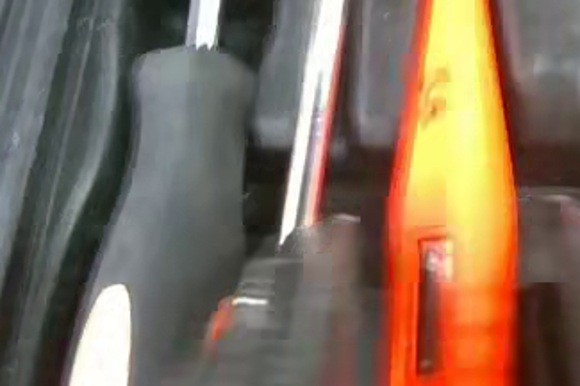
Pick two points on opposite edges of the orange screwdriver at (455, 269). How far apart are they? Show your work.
Real span ≈ 1.7 cm
Opposite edges: (386, 268), (516, 270)
Apparent span = √((516 − 386)² + (270 − 268)²) = 130 px
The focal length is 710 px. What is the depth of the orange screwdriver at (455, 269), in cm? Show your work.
Depth = focal length × real span ÷ apparent span = 710 × 1.7 ÷ 130 = 9.3 cm
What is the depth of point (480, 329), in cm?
9.1
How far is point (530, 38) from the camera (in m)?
0.103
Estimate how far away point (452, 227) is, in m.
0.094
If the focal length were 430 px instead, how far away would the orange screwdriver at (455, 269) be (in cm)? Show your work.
Depth = focal length × real span ÷ apparent span = 430 × 1.7 ÷ 130 = 5.6 cm
